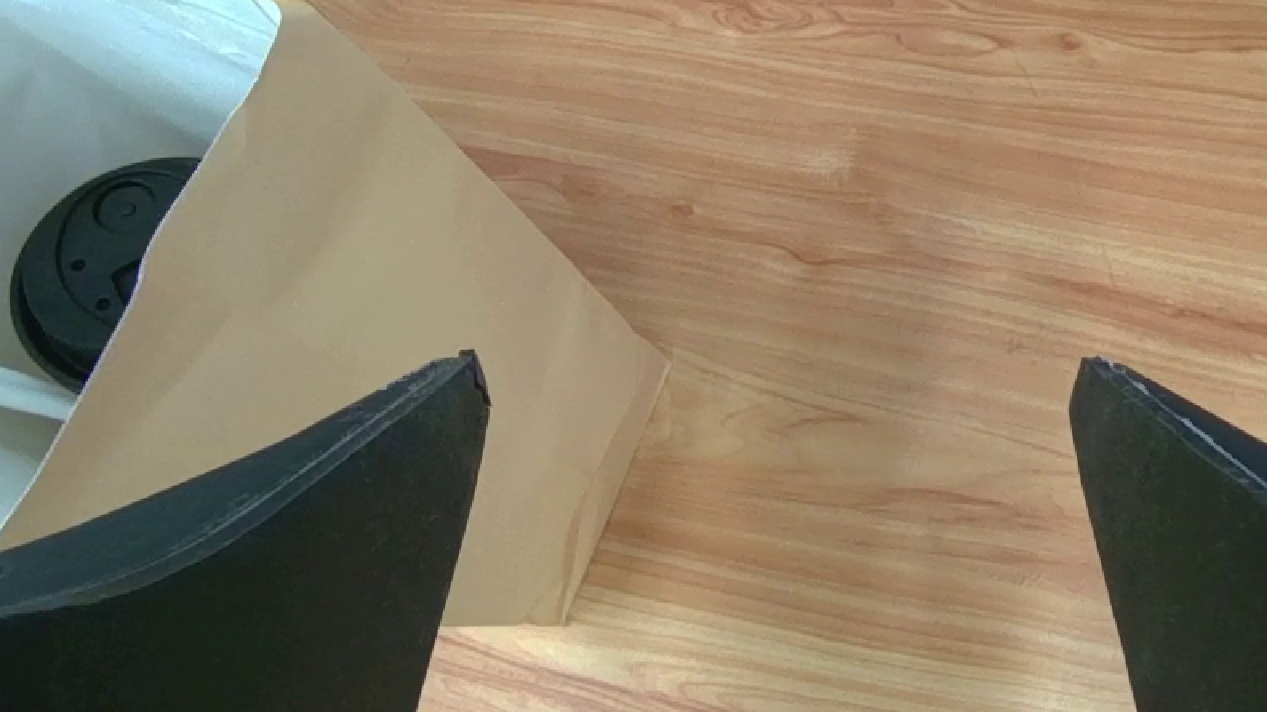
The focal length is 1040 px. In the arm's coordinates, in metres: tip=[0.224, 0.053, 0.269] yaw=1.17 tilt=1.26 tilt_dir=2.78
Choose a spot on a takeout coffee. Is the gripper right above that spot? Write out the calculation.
Takeout coffee: at (93, 264)
Spot straight below the gripper: (869, 559)
Offset right in the picture ≈ -0.240 m
Offset up in the picture ≈ 0.081 m
Picture right, in the arm's axes = (cos(yaw), sin(yaw)) = (cos(1.17), sin(1.17)) = (0.390, 0.921)
Picture up, in the arm's axes = (-sin(yaw), cos(yaw)) = (-0.921, 0.390)
Move = offset right * picture right + offset up * picture up = -0.240 * (0.390, 0.921) + 0.081 * (-0.921, 0.390) = (-0.168, -0.189) m
Goal = tip + move = (0.224, 0.053) + (-0.168, -0.189) = (0.056, -0.136) m
Length of the move = sqrt((-0.168)^2 + (-0.189)^2) = 0.253 m
Lined up (within 0.02 m)? 0.253 >= 0.02, so no
